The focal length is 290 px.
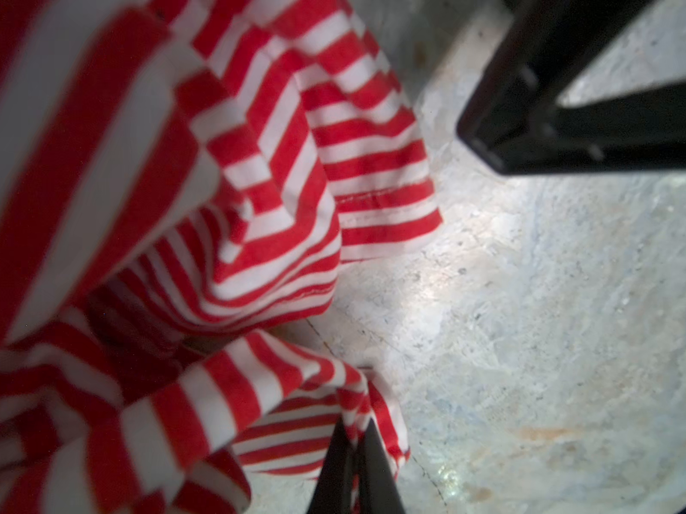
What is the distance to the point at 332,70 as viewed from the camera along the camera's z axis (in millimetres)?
66

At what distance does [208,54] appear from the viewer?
63 millimetres

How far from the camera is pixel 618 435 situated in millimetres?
124

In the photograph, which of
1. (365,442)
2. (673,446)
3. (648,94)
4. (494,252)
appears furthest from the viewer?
(673,446)

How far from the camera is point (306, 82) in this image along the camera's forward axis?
70mm

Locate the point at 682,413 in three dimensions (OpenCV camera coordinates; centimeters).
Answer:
(14.9, 6.4, 11.9)

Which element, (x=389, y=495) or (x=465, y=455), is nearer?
(x=389, y=495)

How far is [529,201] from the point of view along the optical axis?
0.092 meters

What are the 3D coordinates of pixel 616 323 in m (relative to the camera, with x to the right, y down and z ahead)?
(0.105, 0.024, 0.106)

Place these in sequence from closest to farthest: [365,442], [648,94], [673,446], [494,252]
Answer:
[648,94], [365,442], [494,252], [673,446]

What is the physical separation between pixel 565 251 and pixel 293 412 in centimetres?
11.0

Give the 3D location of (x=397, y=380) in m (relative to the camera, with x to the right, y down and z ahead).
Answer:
(0.022, 0.047, 0.115)

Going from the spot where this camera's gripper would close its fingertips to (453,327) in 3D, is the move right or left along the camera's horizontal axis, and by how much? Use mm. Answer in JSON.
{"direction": "right", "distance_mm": 38}

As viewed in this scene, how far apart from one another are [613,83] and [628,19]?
5.1 centimetres

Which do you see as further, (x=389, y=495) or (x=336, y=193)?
(x=336, y=193)

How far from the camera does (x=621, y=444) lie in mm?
125

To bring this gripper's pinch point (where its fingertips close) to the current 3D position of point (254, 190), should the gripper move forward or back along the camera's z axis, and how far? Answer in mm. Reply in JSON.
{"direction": "back", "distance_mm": 34}

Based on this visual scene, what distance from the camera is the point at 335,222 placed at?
79 millimetres

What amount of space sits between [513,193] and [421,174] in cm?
3.8

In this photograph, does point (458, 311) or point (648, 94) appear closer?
point (648, 94)

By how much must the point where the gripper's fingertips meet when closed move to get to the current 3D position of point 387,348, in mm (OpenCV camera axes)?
(14, -19, 16)

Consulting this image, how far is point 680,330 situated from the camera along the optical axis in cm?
10.7

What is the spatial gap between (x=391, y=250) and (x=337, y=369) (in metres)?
0.036

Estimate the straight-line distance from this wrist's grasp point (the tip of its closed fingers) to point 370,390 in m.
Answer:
0.017

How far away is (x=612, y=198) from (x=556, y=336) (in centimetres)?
5.0

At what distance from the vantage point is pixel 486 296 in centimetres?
10.3

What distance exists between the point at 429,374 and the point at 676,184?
0.102 meters
